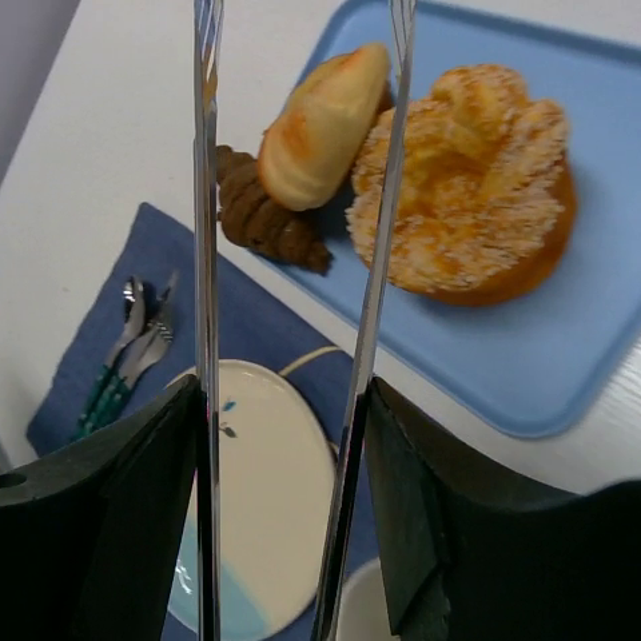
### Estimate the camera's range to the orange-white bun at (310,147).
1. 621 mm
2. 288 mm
2.

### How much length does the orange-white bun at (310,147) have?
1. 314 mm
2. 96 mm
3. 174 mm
2.

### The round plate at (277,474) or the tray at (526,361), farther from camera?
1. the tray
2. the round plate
2.

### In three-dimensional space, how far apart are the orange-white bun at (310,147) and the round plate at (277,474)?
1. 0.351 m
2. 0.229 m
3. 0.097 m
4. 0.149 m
2.

